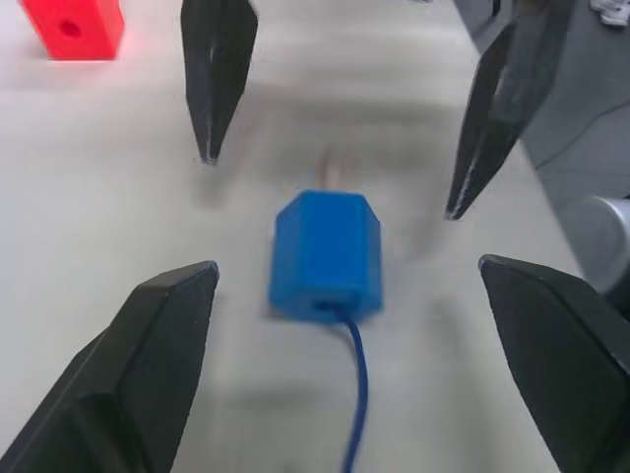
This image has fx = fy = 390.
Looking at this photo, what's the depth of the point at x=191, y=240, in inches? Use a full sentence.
In camera coordinates, the point at x=191, y=240 has a depth of 5.1 in.
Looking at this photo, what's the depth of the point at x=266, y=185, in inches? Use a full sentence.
In camera coordinates, the point at x=266, y=185 has a depth of 5.7 in.
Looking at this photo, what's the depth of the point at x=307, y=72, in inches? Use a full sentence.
In camera coordinates, the point at x=307, y=72 has a depth of 7.2 in.
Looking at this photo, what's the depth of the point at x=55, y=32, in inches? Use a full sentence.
In camera coordinates, the point at x=55, y=32 has a depth of 6.6 in.
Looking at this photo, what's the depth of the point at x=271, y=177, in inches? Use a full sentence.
In camera coordinates, the point at x=271, y=177 has a depth of 5.8 in.
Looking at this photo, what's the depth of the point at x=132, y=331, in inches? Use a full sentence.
In camera coordinates, the point at x=132, y=331 has a depth of 2.5 in.
